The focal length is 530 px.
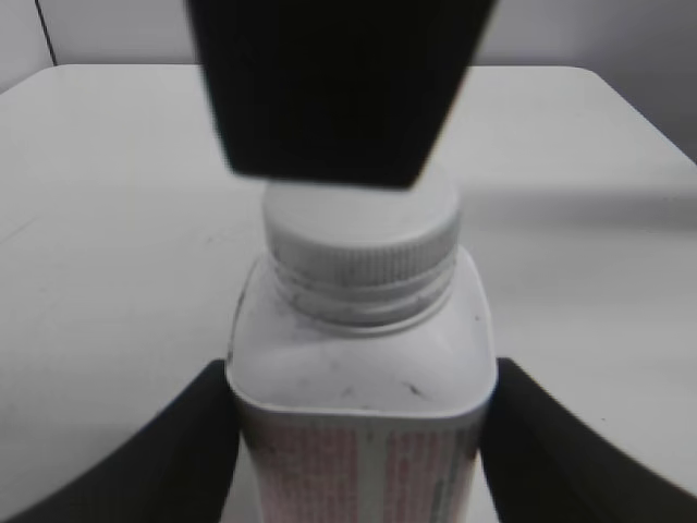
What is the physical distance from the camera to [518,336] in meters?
0.247

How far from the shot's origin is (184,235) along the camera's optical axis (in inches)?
12.53

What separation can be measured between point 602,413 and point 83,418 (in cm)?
20.4

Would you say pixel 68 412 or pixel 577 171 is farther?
pixel 577 171

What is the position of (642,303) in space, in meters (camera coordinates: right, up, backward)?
(0.144, -0.029, -0.265)

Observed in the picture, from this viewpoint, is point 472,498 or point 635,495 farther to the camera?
point 472,498

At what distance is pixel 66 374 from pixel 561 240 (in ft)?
0.858

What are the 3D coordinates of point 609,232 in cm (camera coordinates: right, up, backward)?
(15.3, 0.7, -31.6)

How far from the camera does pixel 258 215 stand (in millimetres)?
337

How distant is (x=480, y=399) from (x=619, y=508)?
0.035 m

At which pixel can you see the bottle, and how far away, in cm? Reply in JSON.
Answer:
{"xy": [359, 463], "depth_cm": 10.4}

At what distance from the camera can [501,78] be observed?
1.786 ft

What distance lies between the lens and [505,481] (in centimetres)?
10.5

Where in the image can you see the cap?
(359,235)

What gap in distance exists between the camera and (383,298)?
0.093 meters

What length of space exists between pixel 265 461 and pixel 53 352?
175mm

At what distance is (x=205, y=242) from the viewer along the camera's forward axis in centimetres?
31.3

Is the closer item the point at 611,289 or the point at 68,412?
the point at 68,412

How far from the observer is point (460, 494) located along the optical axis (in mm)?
117
